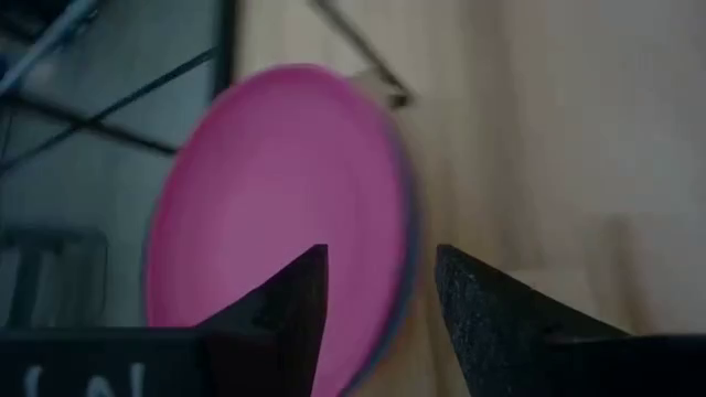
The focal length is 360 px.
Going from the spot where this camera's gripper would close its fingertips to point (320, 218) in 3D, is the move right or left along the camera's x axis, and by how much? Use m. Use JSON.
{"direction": "left", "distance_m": 0.029}

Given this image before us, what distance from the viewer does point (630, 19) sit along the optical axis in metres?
0.192

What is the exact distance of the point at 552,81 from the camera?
20.8 centimetres

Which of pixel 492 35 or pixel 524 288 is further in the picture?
pixel 492 35

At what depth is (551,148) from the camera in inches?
7.95

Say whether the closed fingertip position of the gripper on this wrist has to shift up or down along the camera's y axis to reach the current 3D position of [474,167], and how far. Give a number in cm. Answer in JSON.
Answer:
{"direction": "up", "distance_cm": 4.1}

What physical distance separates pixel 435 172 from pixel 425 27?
0.111 metres

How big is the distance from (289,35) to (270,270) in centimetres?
23.6

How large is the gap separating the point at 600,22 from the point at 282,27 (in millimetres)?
265

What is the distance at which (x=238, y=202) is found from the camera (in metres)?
0.232

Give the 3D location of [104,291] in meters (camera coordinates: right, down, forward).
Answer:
(-1.323, 0.474, 1.859)

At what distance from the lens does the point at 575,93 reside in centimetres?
20.0

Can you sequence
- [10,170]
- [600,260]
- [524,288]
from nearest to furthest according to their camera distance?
[524,288] → [600,260] → [10,170]

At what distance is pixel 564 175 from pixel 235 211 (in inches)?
7.79

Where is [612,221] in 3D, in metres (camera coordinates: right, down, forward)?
(0.132, 0.010, 0.181)

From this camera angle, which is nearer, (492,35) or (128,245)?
(492,35)

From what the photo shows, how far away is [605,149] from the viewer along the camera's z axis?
0.618ft

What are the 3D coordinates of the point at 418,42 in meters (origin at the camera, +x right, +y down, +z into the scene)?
(0.046, -0.117, 0.261)

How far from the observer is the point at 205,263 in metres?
0.233

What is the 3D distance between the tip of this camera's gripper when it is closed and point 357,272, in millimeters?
62

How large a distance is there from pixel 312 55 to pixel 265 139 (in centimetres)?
13.0

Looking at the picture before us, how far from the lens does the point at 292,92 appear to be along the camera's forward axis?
0.206m

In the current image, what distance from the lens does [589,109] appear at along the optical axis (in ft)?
0.640

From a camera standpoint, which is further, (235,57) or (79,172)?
(79,172)

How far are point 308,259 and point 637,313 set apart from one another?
0.562 ft

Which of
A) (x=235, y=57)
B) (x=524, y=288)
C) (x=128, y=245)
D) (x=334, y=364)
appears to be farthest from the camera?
(x=128, y=245)

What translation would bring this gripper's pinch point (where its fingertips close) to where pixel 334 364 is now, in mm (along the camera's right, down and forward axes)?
(-19, 54, 49)
